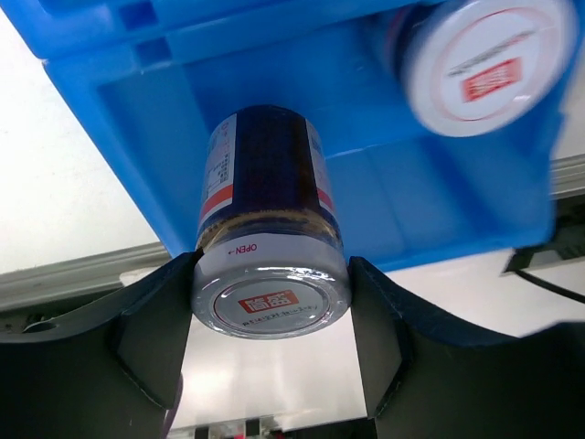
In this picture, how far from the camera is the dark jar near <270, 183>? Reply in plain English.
13.6 cm from the camera.
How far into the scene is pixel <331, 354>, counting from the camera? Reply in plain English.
It's about 53.1 cm away.
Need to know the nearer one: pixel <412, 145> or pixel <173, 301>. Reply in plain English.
It's pixel <173, 301>.
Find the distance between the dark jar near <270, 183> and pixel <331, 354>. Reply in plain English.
approx 45.3 cm
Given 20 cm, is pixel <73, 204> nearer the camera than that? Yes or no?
no
